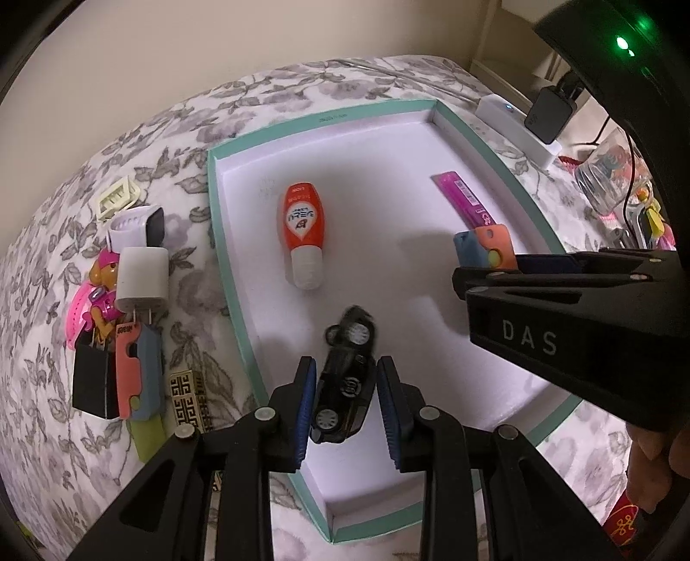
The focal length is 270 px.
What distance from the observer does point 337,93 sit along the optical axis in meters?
0.25

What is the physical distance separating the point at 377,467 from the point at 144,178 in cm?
34.6

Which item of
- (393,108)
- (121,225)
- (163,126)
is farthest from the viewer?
(163,126)

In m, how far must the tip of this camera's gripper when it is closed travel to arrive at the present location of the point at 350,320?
0.02

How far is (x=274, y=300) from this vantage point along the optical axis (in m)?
0.17

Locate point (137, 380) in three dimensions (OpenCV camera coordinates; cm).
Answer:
(-13.9, 5.6, 13.2)

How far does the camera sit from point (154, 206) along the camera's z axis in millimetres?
172

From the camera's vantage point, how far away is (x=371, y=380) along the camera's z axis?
125 millimetres

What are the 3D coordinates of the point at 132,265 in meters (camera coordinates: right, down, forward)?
(-0.147, -0.022, 0.140)

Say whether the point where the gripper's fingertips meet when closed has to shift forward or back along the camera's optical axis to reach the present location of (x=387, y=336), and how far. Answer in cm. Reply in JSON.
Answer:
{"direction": "forward", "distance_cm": 2.9}

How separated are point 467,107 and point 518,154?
0.315 ft

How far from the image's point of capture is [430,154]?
0.21 m

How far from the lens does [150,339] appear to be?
0.14 metres

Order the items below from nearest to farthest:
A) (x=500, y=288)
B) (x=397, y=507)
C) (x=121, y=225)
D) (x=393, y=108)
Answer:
(x=500, y=288), (x=397, y=507), (x=121, y=225), (x=393, y=108)

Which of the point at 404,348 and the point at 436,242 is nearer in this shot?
the point at 404,348

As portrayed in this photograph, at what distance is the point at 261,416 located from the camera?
7.4cm

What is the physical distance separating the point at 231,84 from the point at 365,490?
0.49 m

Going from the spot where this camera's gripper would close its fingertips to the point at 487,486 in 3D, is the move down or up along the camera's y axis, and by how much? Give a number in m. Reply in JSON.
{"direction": "down", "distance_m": 0.021}

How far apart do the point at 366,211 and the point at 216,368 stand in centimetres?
15.2

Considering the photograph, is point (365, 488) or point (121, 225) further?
point (121, 225)

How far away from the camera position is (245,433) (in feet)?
0.22

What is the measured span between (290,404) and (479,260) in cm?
12.4

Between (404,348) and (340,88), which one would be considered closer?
(404,348)

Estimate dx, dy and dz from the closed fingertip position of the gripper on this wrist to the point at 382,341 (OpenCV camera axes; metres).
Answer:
(0.023, -0.007, 0.027)

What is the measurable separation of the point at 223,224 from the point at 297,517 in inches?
7.93

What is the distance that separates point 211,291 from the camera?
6.77 inches

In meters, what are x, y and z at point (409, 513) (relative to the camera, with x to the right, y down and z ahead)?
(0.036, 0.120, 0.107)
